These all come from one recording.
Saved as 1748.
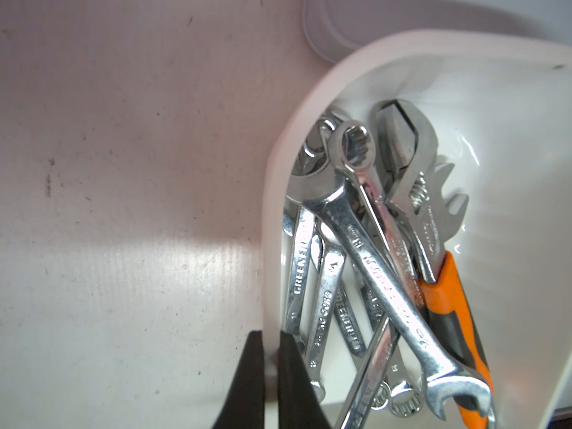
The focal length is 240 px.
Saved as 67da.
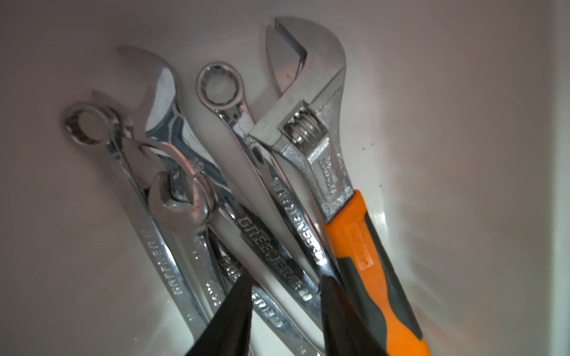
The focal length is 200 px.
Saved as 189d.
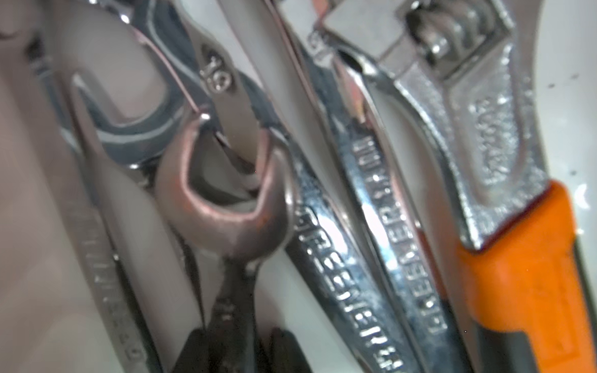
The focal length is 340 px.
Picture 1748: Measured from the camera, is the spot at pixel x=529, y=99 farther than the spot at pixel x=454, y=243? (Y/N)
N

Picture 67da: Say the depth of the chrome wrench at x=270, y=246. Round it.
11 cm

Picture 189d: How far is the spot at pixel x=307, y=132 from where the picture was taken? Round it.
8 cm

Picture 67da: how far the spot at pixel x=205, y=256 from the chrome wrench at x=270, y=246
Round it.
4 cm

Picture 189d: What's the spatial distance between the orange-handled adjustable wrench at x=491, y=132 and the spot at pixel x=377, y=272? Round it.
4 cm

